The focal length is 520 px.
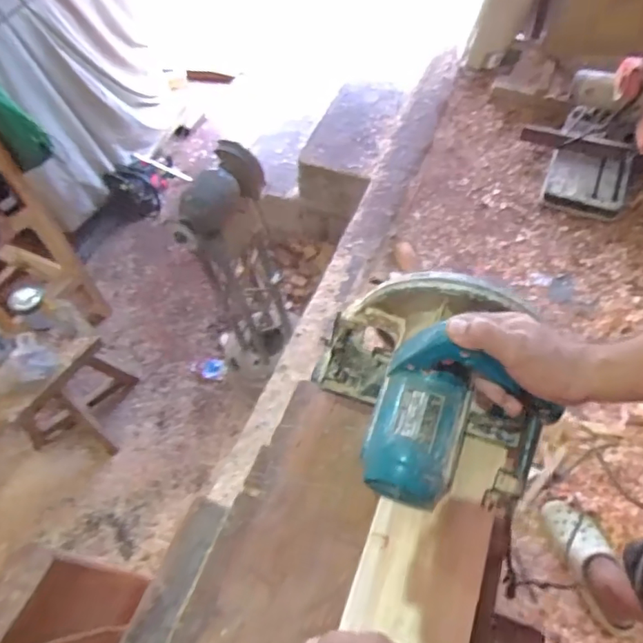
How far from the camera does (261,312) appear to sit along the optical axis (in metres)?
2.055

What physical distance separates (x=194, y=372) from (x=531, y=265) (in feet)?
4.326

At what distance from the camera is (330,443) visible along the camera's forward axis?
0.631m

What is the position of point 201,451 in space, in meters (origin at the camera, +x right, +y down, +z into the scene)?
(-0.436, 0.471, 1.890)

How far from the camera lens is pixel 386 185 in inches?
69.42

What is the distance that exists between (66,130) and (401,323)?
6.325ft

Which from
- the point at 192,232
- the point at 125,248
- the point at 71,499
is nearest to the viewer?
the point at 192,232

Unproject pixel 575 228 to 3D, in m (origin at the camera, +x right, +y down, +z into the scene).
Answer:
(0.830, -0.305, 1.701)

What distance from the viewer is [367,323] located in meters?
0.608

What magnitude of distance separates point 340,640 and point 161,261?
2.194 metres

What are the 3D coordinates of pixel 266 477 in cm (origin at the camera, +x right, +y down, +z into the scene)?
(-6.4, 18.3, 61.3)

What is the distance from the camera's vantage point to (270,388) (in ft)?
4.532

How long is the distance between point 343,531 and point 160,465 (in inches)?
58.56

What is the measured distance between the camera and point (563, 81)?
190.4 cm

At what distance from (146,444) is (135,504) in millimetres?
231

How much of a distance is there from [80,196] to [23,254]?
0.346 m

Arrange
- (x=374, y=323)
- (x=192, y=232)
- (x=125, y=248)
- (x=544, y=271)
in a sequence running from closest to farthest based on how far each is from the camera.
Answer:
(x=374, y=323) < (x=192, y=232) < (x=544, y=271) < (x=125, y=248)

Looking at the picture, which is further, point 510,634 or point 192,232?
point 192,232

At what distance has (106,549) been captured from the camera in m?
1.723

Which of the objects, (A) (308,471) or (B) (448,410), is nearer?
(B) (448,410)

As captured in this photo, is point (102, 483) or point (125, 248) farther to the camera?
point (125, 248)

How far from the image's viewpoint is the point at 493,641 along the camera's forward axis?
49.9cm

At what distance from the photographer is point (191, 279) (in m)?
2.409
